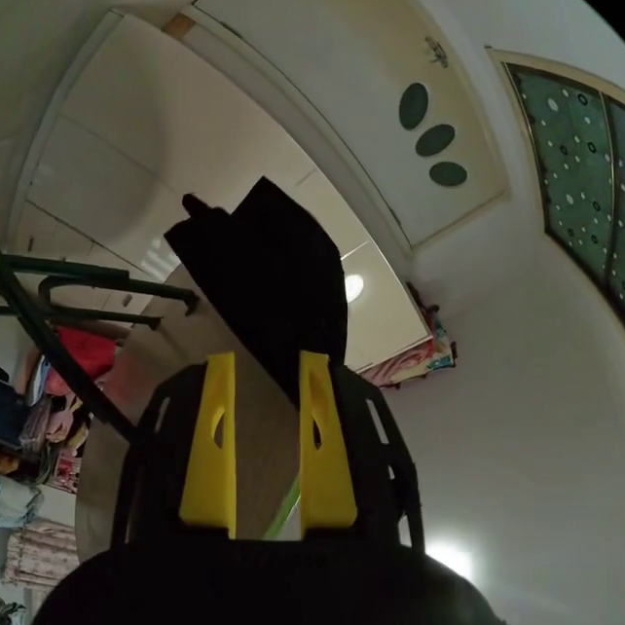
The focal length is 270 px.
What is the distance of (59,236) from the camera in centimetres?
120.1

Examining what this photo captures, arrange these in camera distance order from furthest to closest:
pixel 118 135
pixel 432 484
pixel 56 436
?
pixel 432 484
pixel 56 436
pixel 118 135

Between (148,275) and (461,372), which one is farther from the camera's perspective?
(461,372)

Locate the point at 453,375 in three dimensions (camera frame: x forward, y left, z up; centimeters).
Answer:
(260.9, -146.5, -58.0)

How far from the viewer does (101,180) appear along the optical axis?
1075 millimetres

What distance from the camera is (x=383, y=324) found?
83.59 inches

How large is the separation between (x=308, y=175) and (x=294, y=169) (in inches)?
2.82

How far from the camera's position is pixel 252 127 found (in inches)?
42.51

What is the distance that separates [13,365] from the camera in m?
0.973

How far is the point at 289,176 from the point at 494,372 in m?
2.461

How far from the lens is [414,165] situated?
1962 mm

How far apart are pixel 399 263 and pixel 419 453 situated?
1843 mm

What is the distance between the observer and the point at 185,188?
1.220m

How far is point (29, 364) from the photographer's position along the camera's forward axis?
1.068m

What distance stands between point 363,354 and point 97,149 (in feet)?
7.790

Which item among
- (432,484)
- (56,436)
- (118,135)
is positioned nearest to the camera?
(118,135)

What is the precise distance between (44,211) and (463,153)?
292.0cm

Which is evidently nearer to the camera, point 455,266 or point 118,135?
point 118,135

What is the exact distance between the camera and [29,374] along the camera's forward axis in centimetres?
106.5

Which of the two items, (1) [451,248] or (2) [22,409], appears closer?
(2) [22,409]

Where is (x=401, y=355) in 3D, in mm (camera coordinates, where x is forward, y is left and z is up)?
(2465, -829, -373)

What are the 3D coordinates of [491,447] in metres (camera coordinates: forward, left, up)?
(2.035, -1.687, -1.108)

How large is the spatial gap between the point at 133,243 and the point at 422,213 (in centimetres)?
220.1
